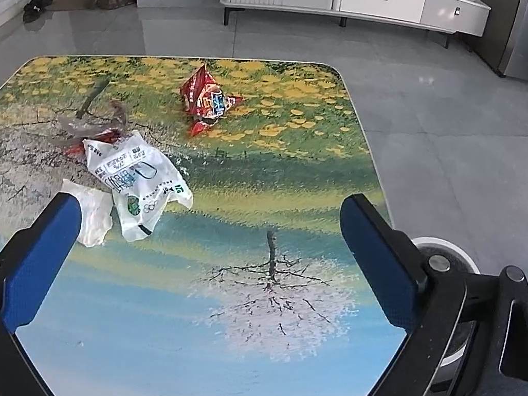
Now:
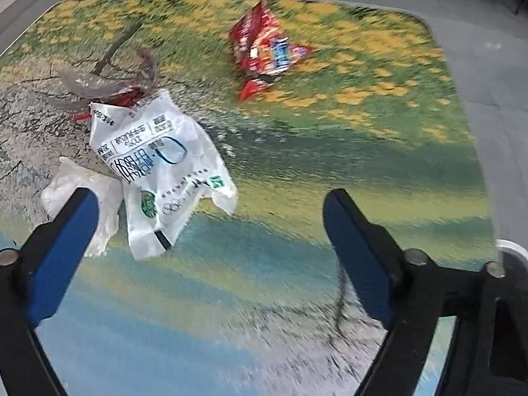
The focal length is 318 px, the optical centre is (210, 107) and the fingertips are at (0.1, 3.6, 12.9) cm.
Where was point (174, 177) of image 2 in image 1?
[150, 186]
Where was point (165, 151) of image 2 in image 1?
[142, 171]
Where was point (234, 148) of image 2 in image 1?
[188, 169]
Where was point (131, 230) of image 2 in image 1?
[123, 223]
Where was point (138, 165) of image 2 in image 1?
[124, 180]
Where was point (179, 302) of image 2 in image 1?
[159, 270]
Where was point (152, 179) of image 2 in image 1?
[135, 188]
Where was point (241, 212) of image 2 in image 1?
[197, 209]
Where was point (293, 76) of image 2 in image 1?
[228, 119]
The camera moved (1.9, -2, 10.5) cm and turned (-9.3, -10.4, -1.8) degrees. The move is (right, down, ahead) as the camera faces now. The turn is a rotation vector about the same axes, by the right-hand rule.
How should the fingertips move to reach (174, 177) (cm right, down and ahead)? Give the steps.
Match in image 1: (150, 186)
Lens distortion: small
Corrected for the turn = (150, 186) rotated by (9.3, 10.4, 1.8) degrees = (208, 131)
Disparity in y = 131 - 177 = -46 px
Pixels from centre = 131 - 107 = 24 px
Depth = (focal length * move down - pixels from centre * move ahead) / disparity = (318 * (-2) - 24 * 10.5) / (-46) = (-636 - 252) / (-46) = -888 / (-46) = 19.3 cm
Right of the camera = (x - centre x) * depth / focal length = (174 - 210) * 19.3 / 318 = -2.2 cm
Down from the camera = (y - centre y) * depth / focal length = (177 - 107) * 19.3 / 318 = 4.2 cm
Offset = (right, down, depth) - fingertips = (-2.2, 4.2, 19.3) - (0.1, 3.6, 12.9) = (-2.3, 0.6, 6.4) cm
Between the fingers? no
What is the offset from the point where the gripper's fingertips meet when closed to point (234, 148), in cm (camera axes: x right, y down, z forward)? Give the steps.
Match in image 1: (188, 169)
Lens distortion: small
Corrected for the turn = (188, 169) rotated by (9.3, 10.4, 1.8) degrees = (245, 117)
Disparity in y = 117 - 148 = -31 px
Pixels from centre = 117 - 107 = 10 px
Depth = (focal length * move down - pixels from centre * move ahead) / disparity = (318 * (-2) - 10 * 10.5) / (-31) = (-636 - 105) / (-31) = -741 / (-31) = 23.9 cm
Right of the camera = (x - centre x) * depth / focal length = (234 - 210) * 23.9 / 318 = 1.8 cm
Down from the camera = (y - centre y) * depth / focal length = (148 - 107) * 23.9 / 318 = 3.1 cm
Offset = (right, down, depth) - fingertips = (1.8, 3.1, 23.9) - (0.1, 3.6, 12.9) = (1.7, -0.5, 11.0) cm
Between the fingers? no
